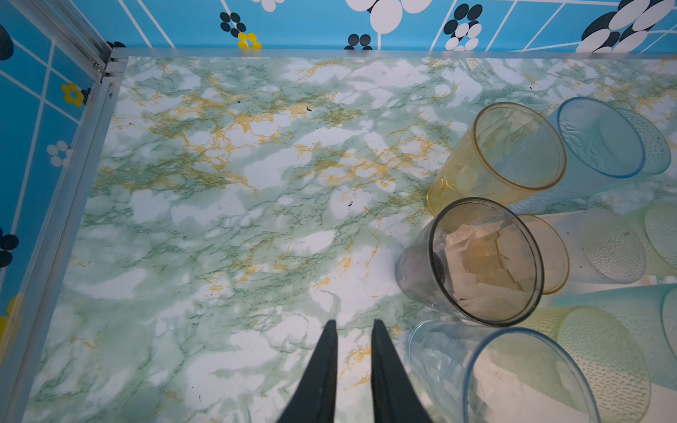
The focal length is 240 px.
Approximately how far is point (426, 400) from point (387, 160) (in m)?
0.271

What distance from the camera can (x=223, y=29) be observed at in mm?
388

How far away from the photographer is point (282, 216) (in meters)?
0.304

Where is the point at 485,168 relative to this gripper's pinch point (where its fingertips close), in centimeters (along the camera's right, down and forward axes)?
(10.9, -7.2, 10.2)

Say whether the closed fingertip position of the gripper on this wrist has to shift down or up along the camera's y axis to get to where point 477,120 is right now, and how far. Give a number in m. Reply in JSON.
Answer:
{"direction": "up", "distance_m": 0.113}

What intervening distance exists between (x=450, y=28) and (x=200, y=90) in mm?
438

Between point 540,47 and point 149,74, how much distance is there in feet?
2.375

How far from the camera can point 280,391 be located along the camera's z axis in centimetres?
24.2

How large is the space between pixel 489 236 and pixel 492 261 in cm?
2.2

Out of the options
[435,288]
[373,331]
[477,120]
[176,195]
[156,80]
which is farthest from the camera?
[156,80]

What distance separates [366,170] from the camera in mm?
339

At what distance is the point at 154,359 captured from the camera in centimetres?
24.0

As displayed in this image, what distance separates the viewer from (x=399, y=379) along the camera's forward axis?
65 mm

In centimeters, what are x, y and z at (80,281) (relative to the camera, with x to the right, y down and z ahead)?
(-29.5, 8.6, 25.7)

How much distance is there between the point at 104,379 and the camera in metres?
0.231

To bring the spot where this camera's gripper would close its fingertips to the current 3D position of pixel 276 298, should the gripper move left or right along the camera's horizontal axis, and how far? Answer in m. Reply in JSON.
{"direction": "left", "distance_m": 0.087}

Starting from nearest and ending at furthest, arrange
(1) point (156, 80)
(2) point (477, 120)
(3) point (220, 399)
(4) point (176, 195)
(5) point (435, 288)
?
(5) point (435, 288) < (2) point (477, 120) < (3) point (220, 399) < (4) point (176, 195) < (1) point (156, 80)

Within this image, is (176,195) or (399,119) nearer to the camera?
(176,195)

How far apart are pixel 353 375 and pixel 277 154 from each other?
27.0 centimetres

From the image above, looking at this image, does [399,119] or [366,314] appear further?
[399,119]

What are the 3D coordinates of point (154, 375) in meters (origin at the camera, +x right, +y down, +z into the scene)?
(-0.198, 0.167, 0.236)

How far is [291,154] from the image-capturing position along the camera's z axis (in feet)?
1.101

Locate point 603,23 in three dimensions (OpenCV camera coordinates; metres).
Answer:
(0.494, -0.318, 0.465)

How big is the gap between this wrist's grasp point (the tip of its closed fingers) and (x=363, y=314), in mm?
196

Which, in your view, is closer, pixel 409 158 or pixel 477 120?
pixel 477 120

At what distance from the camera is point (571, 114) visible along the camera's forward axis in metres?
0.249

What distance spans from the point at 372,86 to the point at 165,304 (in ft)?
1.280
